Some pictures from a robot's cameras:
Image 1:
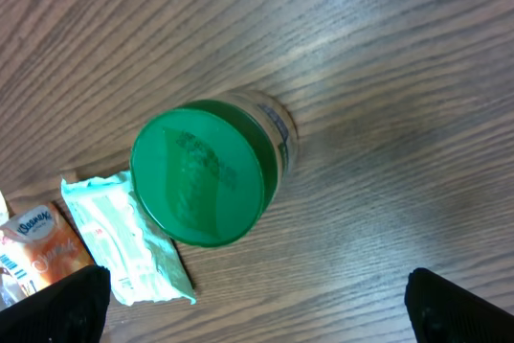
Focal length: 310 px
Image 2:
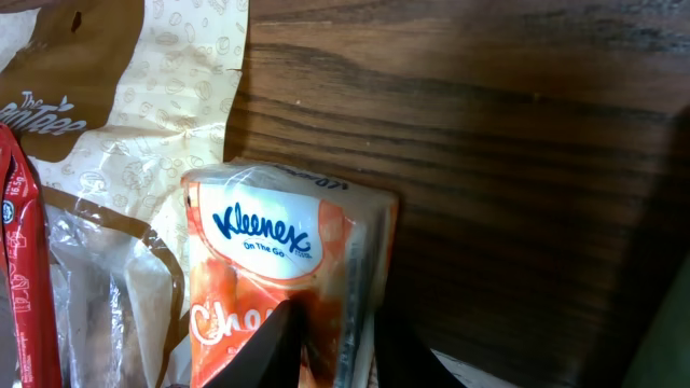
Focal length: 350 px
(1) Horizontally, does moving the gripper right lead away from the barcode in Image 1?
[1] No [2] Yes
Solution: 2
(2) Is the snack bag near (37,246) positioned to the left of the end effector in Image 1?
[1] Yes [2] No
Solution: 1
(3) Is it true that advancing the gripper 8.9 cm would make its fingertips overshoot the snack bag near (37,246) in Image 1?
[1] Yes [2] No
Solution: 2
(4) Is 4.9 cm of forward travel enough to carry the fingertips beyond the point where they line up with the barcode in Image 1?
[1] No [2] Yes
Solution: 1
